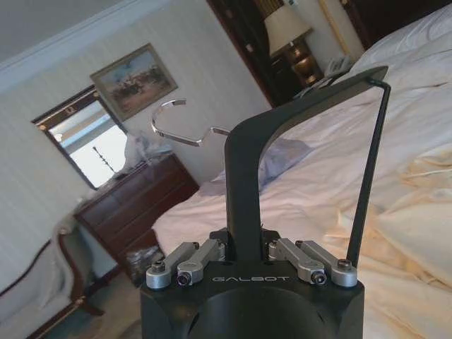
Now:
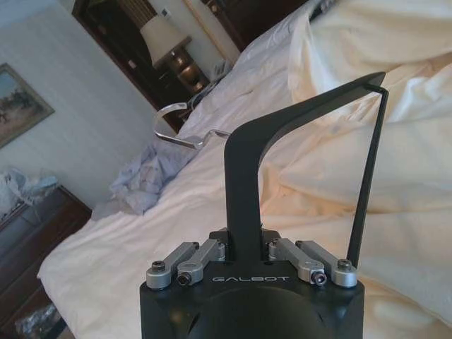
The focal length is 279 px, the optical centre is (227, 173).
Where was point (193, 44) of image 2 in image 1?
[314, 36]
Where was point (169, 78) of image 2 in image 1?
[283, 63]
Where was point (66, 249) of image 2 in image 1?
[177, 214]
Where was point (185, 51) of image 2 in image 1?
[304, 42]
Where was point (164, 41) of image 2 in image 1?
[286, 32]
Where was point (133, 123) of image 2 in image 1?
[241, 105]
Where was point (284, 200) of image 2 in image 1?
[373, 242]
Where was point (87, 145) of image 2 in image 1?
[199, 120]
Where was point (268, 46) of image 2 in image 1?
[398, 49]
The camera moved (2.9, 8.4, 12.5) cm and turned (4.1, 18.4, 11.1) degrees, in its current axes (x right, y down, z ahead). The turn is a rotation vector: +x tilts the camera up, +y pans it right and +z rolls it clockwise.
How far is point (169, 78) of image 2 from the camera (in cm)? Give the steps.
Same point in image 1: (283, 63)
Lens distortion: small
With the camera's turn undone = (283, 63) rotated by (-4.1, -18.4, -11.1) degrees = (173, 86)
Parallax in y = 86 - 78 = 8 px, too small to triangulate
Depth ≈ 367.7 cm
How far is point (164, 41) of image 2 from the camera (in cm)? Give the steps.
Same point in image 1: (286, 32)
Lens distortion: small
With the camera's turn undone = (286, 32) rotated by (-4.1, -18.4, -11.1) degrees = (170, 57)
Parallax in y = 57 - 41 = 16 px
Pixels from centre = 57 - 173 = -116 px
Depth = (focal length · move down - pixels from centre · move ahead) / parallax = (279 · 8.4 - (-116) · 12.5) / 16 = (2343.6 - (-1450)) / 16 = 3793.6 / 16 = 237.1 cm
